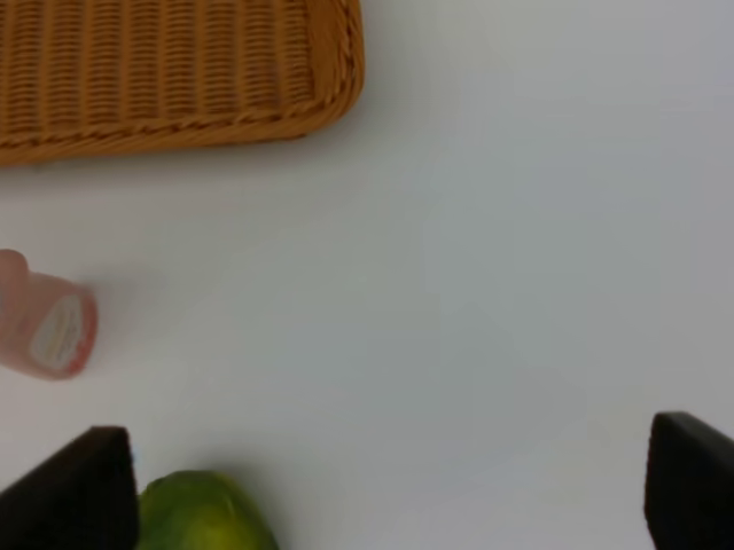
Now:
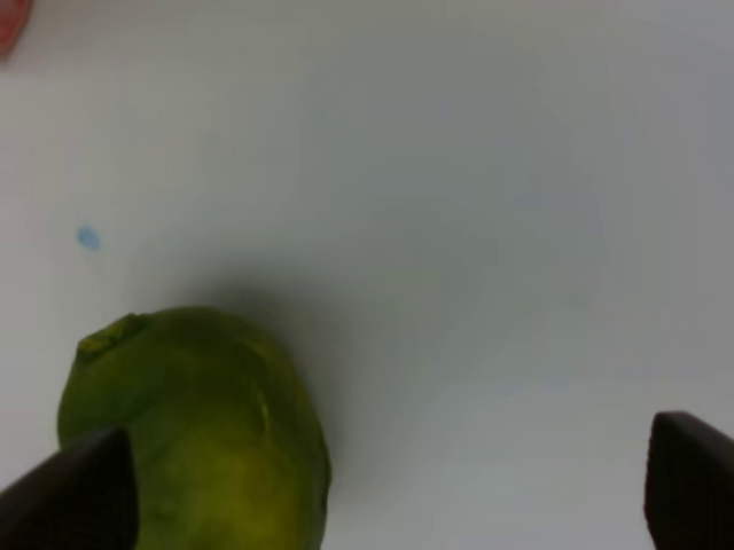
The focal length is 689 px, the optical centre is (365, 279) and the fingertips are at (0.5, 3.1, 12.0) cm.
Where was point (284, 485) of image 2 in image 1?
[245, 545]
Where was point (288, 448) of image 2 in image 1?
[246, 524]
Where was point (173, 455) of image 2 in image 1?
[185, 537]
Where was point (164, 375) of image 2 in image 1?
[176, 494]
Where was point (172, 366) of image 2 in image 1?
[180, 489]
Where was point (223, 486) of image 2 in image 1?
[212, 546]
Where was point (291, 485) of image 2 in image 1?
[249, 545]
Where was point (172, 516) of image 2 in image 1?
out of view
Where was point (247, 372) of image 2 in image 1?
[219, 488]
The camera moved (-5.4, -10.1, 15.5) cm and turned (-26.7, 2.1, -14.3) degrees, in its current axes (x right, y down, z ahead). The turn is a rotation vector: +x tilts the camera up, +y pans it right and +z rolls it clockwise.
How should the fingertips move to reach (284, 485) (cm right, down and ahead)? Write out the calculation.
In image 1: (245, 545)
Lens distortion: small
Without the rotation = (245, 545) rotated by (26.7, -2.1, 14.3) degrees = (206, 177)
Shift in y = 177 - 485 = -308 px
Pixels from centre = 177 - 279 = -102 px
Depth = (focal length * move down - pixels from centre * move ahead) / shift = (689 * (-10.1) - (-102) * 15.5) / (-308) = (-6958.9 - (-1581)) / (-308) = -5377.9 / (-308) = 17.5 cm
Right of the camera = (x - centre x) * depth / focal length = (284 - 365) * 17.5 / 689 = -2.1 cm
Down from the camera = (y - centre y) * depth / focal length = (485 - 279) * 17.5 / 689 = 5.2 cm
From the fingertips = (right, down, depth) - fingertips = (-2.1, 5.2, 17.5) - (0.5, 3.1, 12.0) = (-2.6, 2.1, 5.5) cm
Between the fingers? no
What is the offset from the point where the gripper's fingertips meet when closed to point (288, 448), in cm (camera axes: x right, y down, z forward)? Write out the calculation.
In image 1: (246, 524)
Lens distortion: small
Without the rotation = (246, 524) rotated by (26.7, -2.1, 14.3) degrees = (210, 158)
Shift in y = 158 - 448 = -290 px
Pixels from centre = 158 - 279 = -121 px
Depth = (focal length * move down - pixels from centre * move ahead) / shift = (689 * (-10.1) - (-121) * 15.5) / (-290) = (-6958.9 - (-1875.5)) / (-290) = -5083.4 / (-290) = 17.5 cm
Right of the camera = (x - centre x) * depth / focal length = (288 - 365) * 17.5 / 689 = -2.0 cm
Down from the camera = (y - centre y) * depth / focal length = (448 - 279) * 17.5 / 689 = 4.3 cm
From the fingertips = (right, down, depth) - fingertips = (-2.0, 4.3, 17.5) - (0.5, 3.1, 12.0) = (-2.5, 1.2, 5.5) cm
Between the fingers? no
